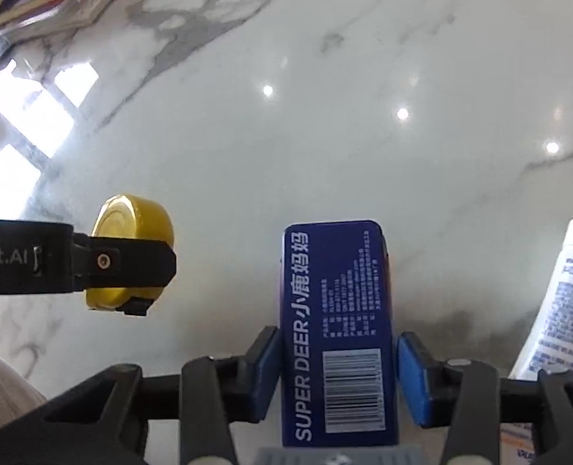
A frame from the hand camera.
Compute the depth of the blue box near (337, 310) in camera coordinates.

5.6 in

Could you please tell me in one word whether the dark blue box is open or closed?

Closed

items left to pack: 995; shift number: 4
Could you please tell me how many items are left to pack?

995 items

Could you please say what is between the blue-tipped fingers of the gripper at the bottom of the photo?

A dark blue box

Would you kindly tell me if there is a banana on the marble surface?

No, there isn't.

